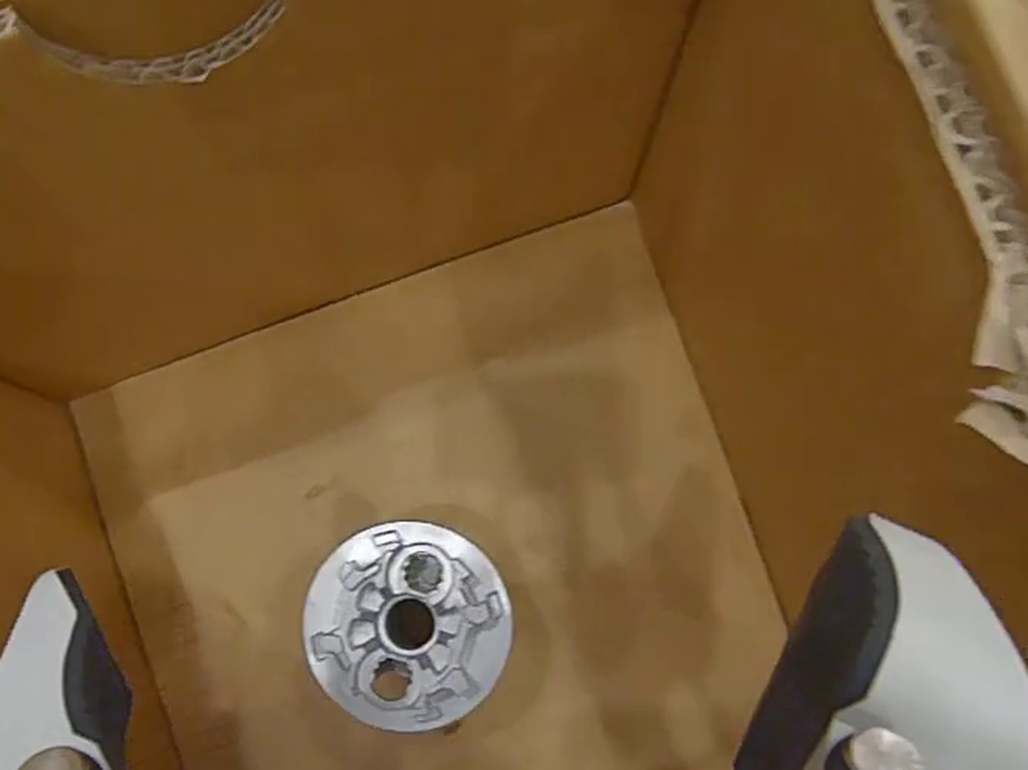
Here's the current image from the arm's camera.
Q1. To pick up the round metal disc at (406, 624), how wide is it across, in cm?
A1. Probably around 5.8 centimeters.

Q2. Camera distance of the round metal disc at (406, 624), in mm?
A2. I'd estimate 210 millimeters.

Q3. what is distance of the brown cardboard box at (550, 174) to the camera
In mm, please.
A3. About 232 millimeters from the camera.

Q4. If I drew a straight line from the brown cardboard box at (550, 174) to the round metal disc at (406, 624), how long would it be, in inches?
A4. Straight line: 5.7 inches.

